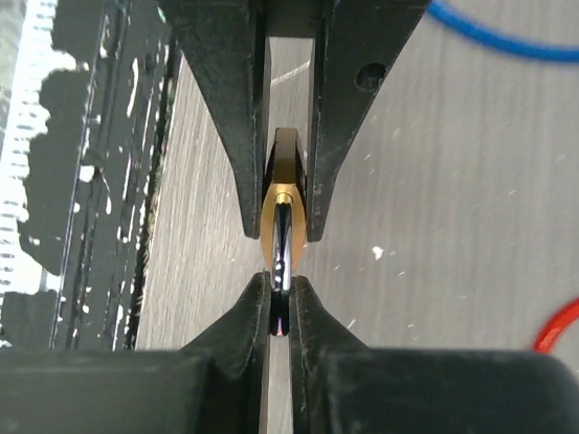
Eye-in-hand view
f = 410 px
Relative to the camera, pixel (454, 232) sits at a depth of 355 mm.
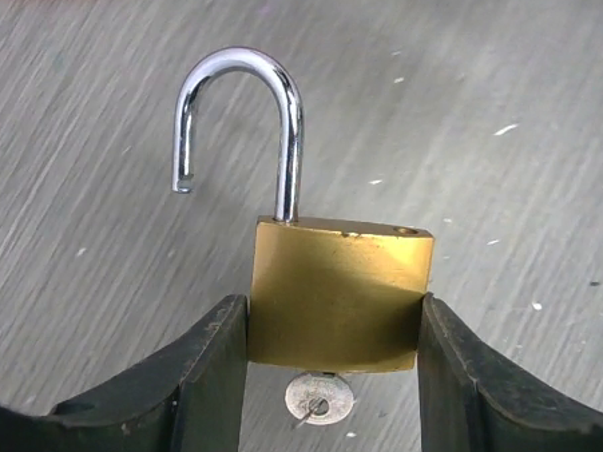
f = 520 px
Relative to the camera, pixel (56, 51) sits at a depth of 221 mm.
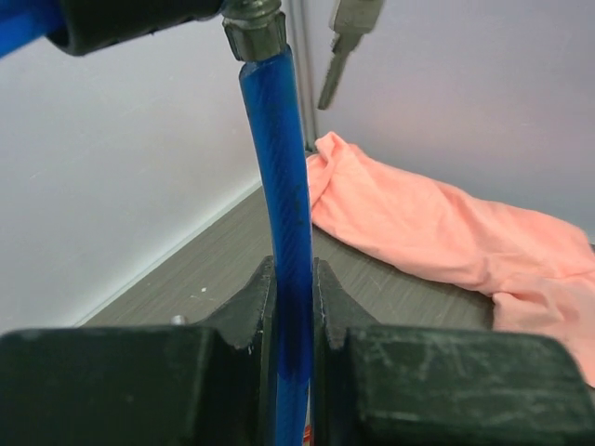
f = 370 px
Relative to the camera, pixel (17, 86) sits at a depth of 407 mm.
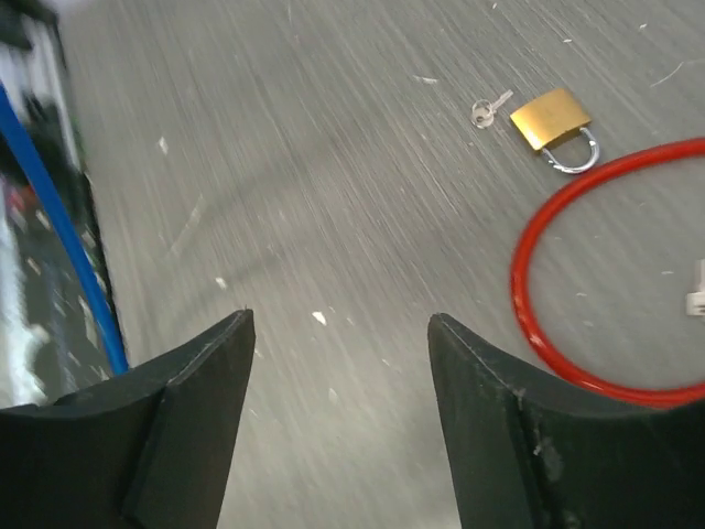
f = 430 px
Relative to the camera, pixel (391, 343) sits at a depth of 342 mm.
